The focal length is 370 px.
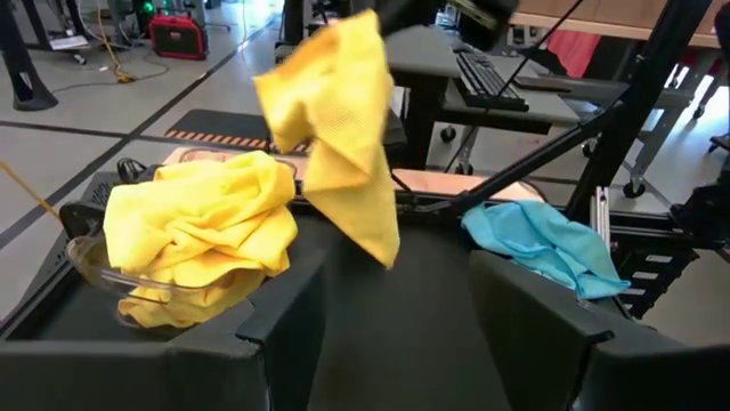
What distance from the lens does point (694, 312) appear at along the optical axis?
1.644 meters

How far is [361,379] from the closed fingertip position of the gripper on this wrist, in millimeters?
328

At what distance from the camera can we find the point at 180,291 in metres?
0.345

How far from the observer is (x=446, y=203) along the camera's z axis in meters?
0.623

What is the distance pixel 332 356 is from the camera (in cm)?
41.2

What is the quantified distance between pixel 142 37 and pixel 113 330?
4.689 meters

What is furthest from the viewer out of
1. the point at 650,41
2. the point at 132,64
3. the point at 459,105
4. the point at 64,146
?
the point at 132,64

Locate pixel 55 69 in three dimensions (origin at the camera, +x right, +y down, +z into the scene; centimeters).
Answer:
(-270.3, -121.2, 316.0)

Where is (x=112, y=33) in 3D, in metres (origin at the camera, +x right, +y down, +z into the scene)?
(-2.619, -1.798, 3.742)

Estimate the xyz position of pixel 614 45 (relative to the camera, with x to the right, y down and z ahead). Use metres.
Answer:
(1.705, -1.138, 2.533)

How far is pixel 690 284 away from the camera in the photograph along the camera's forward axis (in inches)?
70.45

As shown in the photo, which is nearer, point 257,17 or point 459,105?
point 459,105

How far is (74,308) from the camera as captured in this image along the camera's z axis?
427 millimetres

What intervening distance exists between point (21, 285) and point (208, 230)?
1.567m

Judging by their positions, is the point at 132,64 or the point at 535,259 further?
the point at 132,64

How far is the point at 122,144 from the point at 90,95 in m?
0.917

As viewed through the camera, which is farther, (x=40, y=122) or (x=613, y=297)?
(x=40, y=122)

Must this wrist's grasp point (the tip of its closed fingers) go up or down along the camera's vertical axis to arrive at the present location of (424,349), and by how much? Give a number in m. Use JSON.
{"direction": "down", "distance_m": 0.145}

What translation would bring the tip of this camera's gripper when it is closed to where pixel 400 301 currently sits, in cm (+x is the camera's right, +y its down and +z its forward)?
(3.3, 10.2, 37.6)

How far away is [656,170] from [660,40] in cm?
287.0

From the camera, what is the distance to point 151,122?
8.383ft

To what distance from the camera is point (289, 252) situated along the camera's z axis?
537mm

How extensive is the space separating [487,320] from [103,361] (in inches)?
3.26

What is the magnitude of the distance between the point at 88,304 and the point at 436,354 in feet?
1.358

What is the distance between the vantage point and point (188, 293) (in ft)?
1.147

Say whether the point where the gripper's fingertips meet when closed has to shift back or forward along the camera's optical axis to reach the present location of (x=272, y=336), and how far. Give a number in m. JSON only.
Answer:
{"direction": "back", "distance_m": 0.048}

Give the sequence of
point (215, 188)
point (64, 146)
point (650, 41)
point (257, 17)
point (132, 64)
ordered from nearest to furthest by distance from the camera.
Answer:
1. point (215, 188)
2. point (650, 41)
3. point (64, 146)
4. point (132, 64)
5. point (257, 17)
